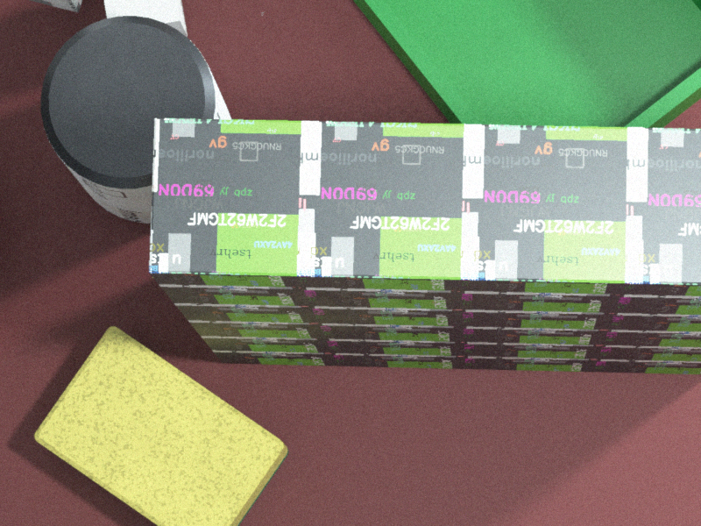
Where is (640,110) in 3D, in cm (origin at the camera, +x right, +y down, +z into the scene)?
(13.1, -6.9, 142.8)

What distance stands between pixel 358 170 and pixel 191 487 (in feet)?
1.007

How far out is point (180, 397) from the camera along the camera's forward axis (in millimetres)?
1384

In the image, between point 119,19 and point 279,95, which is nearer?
point 119,19

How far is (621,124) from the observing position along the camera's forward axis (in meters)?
1.427

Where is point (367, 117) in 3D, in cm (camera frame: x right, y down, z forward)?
(0.8, -6.6, 143.6)

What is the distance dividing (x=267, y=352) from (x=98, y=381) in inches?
3.03

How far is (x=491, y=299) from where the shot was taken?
1.158m

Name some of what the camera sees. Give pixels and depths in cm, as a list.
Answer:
- sponge (159, 438): 138.2 cm

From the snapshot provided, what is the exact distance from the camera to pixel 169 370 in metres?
1.385

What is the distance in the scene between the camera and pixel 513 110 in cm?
143.0

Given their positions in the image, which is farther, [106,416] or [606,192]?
[106,416]

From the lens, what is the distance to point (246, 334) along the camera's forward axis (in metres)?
1.300

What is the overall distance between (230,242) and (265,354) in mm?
275

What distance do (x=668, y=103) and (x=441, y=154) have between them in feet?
0.995

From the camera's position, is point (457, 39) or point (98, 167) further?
point (457, 39)

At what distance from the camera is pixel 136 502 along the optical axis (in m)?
1.378

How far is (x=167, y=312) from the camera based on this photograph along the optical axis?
1.428 metres
